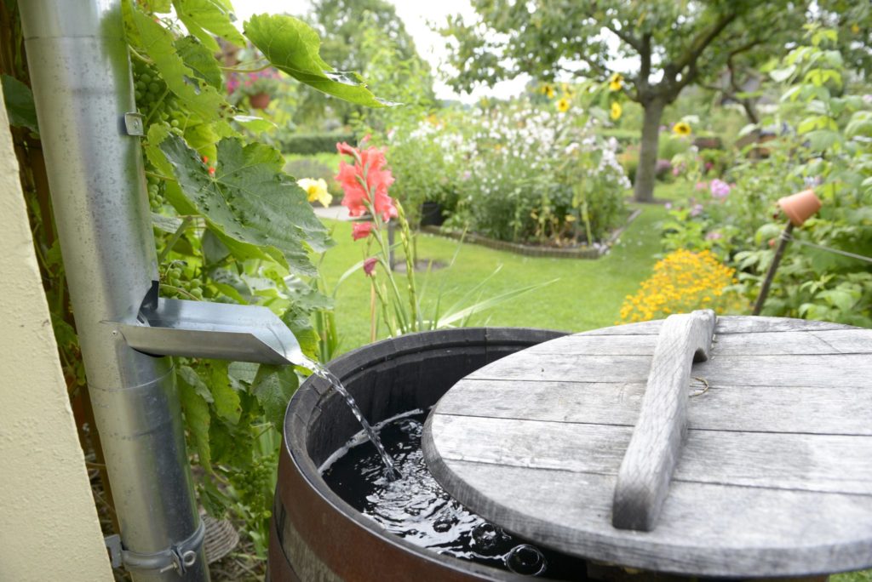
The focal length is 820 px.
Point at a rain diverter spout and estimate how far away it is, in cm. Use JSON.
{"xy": [211, 332], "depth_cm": 76.7}
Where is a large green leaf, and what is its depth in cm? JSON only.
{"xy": [249, 201], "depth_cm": 87.5}
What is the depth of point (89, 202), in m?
0.764
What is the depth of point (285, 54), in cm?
84.9
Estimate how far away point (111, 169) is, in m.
0.768
